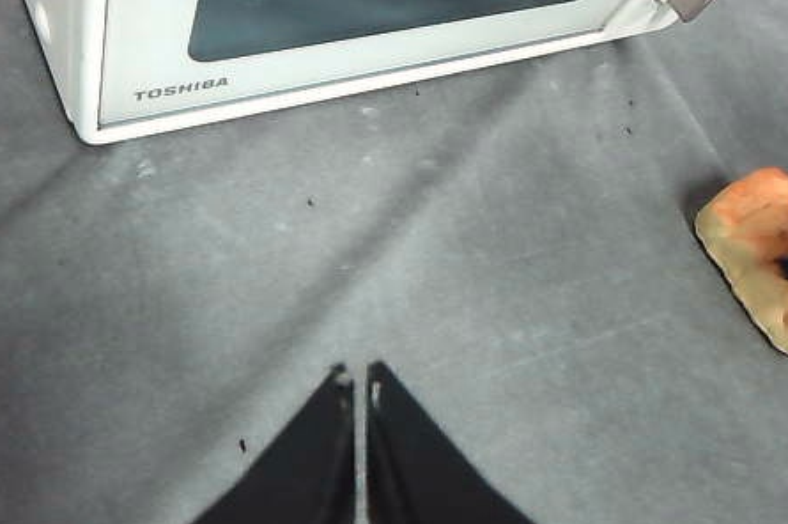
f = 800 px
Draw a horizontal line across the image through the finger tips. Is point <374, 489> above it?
No
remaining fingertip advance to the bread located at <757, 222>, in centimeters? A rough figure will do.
29cm
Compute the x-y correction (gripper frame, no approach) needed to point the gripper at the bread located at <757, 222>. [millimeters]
Right: 213mm, down: 94mm
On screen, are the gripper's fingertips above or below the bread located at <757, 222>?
Below
